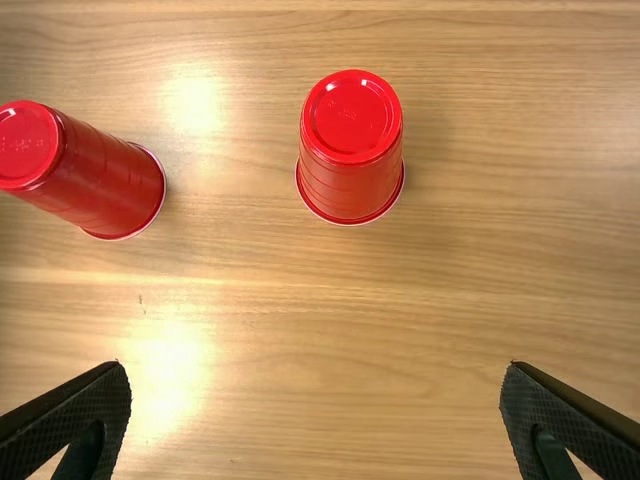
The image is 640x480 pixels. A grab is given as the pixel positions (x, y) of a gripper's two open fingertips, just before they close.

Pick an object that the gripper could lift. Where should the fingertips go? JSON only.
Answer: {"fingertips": [[289, 146], [412, 153]]}

